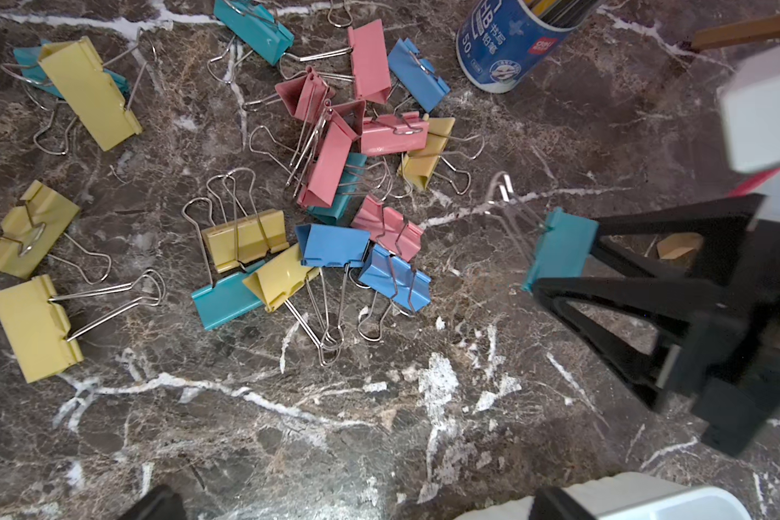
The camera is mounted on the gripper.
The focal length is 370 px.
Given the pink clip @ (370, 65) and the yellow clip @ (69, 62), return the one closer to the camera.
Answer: The yellow clip
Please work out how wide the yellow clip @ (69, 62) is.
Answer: 26 mm
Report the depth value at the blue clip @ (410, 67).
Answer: 284 mm
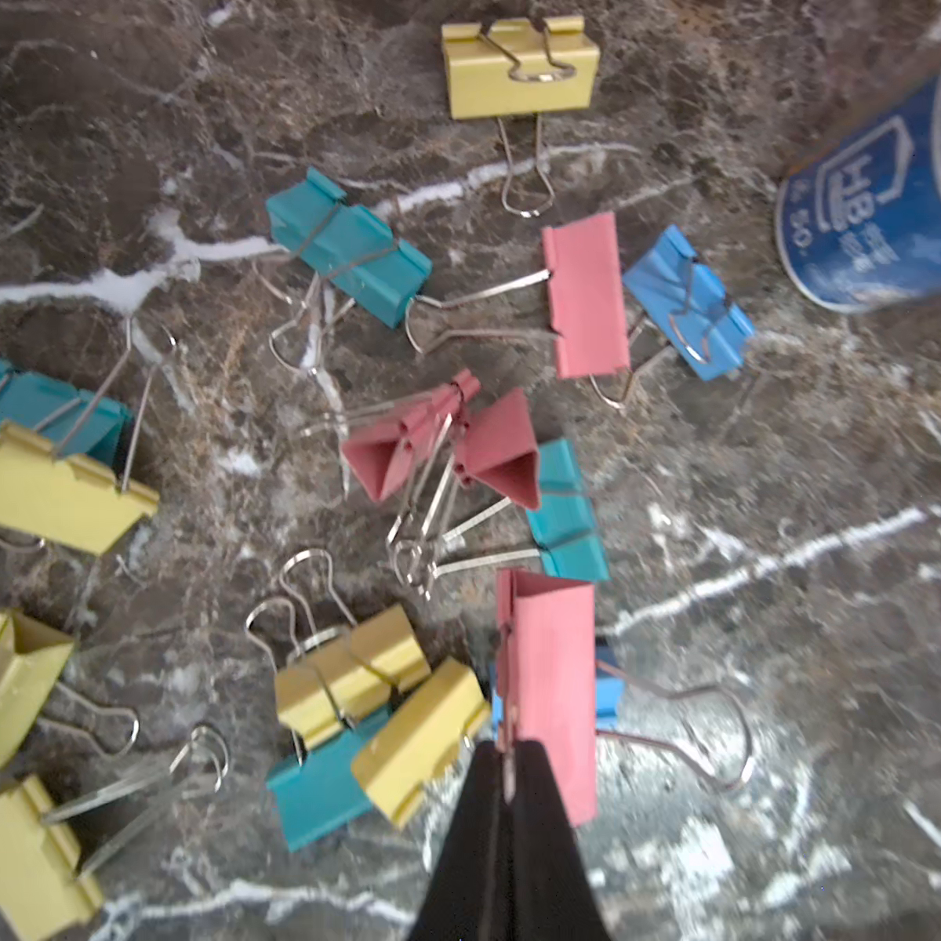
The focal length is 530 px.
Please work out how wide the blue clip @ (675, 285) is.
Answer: 31 mm
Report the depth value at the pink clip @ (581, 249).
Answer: 188 mm
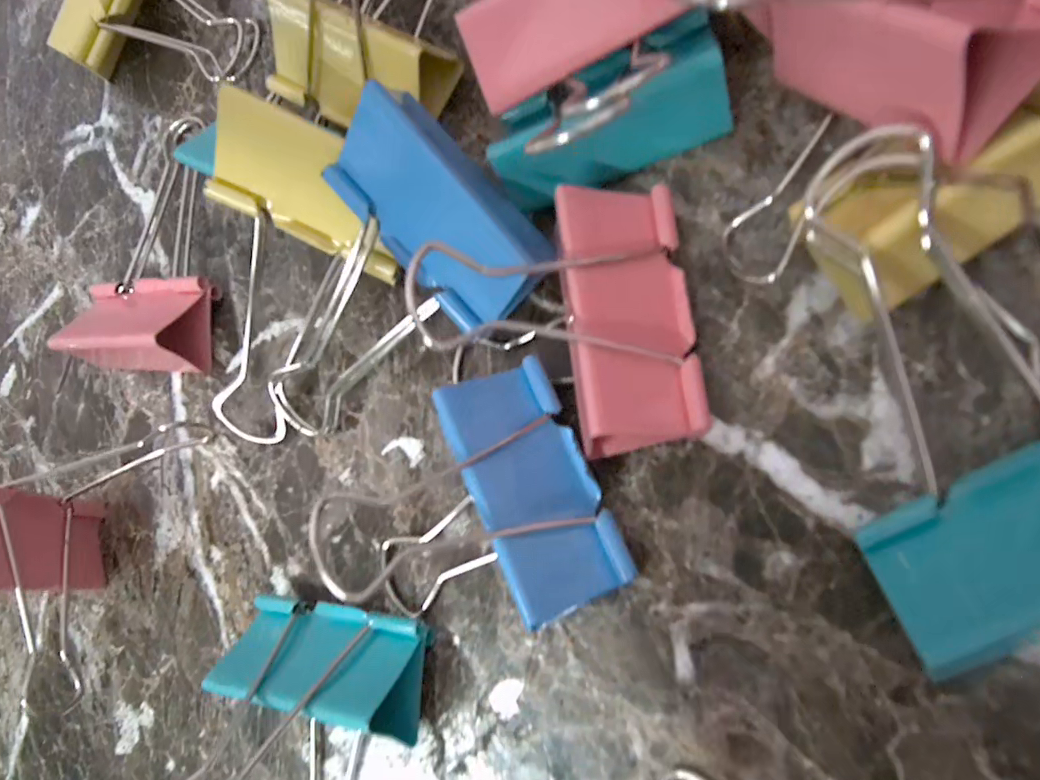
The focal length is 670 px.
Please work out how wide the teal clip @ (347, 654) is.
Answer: 27 mm
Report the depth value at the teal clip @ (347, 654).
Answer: 155 mm
